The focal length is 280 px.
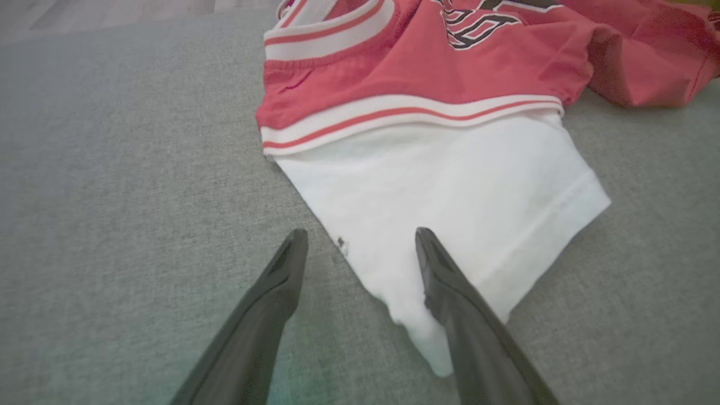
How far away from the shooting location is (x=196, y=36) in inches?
8.20

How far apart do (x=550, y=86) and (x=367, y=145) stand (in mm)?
119

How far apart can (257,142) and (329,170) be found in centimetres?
4.3

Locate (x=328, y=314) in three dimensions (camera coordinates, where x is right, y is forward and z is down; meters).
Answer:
(-0.011, 0.098, 0.036)

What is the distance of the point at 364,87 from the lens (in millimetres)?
138

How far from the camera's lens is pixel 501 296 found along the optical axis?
9.8 centimetres

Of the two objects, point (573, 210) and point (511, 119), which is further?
point (511, 119)

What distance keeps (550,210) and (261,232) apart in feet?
0.39

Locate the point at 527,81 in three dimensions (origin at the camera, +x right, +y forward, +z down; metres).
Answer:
(0.098, 0.157, -0.077)

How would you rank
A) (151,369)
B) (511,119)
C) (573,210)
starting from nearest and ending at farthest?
(151,369) < (573,210) < (511,119)

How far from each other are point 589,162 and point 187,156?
0.21m

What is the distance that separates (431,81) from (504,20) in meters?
0.10

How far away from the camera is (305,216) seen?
0.12 metres

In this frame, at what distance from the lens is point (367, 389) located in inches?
3.45

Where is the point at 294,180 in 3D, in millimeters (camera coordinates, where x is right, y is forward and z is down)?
(-30, 124, -15)

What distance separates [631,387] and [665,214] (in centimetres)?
9.2

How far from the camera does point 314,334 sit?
0.10m

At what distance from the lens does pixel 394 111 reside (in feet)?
0.44

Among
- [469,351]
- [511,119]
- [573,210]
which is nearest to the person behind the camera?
[469,351]

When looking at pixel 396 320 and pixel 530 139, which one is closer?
pixel 396 320

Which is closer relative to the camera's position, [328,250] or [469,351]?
[469,351]

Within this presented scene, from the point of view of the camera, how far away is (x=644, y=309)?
0.349 feet

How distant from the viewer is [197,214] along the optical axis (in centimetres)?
11.6
